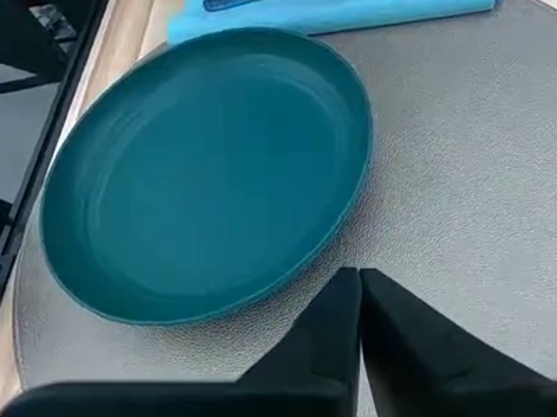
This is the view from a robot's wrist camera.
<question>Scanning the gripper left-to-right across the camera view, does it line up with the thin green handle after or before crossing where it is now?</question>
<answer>Before</answer>
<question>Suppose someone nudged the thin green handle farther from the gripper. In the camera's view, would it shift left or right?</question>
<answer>Left</answer>
